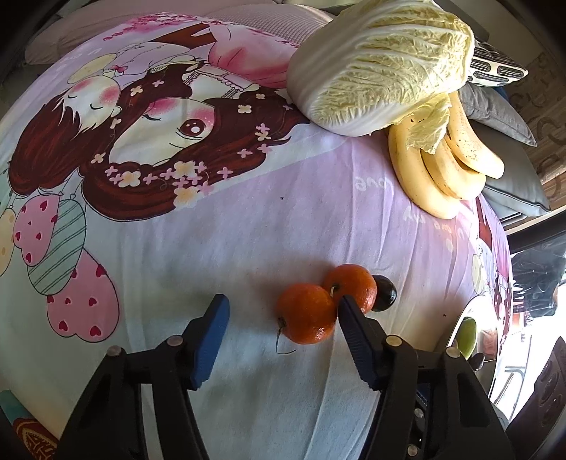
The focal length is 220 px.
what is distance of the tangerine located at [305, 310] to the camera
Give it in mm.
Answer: 110 mm
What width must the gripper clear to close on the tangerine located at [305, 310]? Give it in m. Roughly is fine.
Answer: 0.03 m
